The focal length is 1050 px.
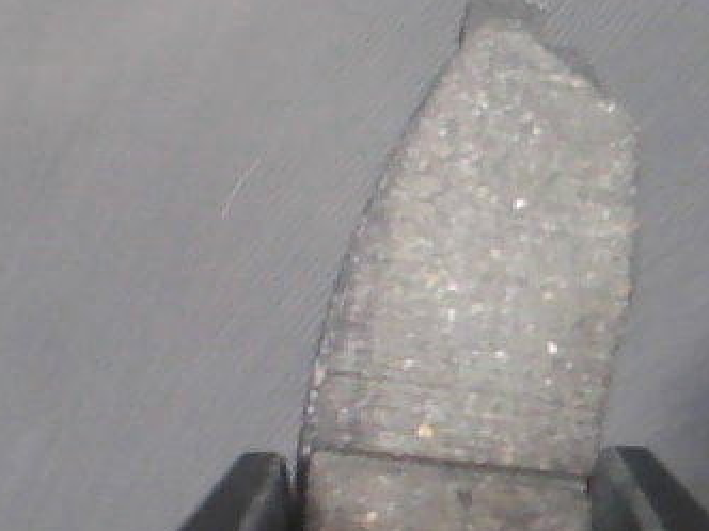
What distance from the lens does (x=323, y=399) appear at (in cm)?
12.6

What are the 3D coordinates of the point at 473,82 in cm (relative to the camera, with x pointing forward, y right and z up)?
(13.7, 1.5, 2.4)

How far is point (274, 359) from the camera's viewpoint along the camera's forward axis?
0.281 metres

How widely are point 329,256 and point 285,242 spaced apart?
0.52 inches

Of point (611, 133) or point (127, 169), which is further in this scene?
point (127, 169)

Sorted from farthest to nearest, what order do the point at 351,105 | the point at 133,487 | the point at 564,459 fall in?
the point at 351,105 > the point at 133,487 > the point at 564,459

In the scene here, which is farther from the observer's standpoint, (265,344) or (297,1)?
(297,1)

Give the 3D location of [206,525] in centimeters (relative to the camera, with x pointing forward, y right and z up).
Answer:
(9.9, -1.3, -2.4)

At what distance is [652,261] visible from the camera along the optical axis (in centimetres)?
27.9

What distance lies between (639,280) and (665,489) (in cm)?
18.1

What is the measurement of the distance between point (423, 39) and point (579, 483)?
205 millimetres

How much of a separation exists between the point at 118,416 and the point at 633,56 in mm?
172

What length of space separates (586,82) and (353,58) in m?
0.175

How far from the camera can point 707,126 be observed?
0.287m

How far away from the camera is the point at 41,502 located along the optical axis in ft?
0.918

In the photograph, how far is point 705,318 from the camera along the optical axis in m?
0.272

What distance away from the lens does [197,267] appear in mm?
292

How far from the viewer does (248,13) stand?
1.029 feet

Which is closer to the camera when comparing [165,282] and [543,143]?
[543,143]

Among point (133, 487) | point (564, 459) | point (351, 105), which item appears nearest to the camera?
point (564, 459)

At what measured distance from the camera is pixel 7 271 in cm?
29.9

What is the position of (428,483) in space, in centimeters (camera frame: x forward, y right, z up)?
(12.2, 0.9, -2.5)

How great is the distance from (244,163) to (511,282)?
0.593 ft
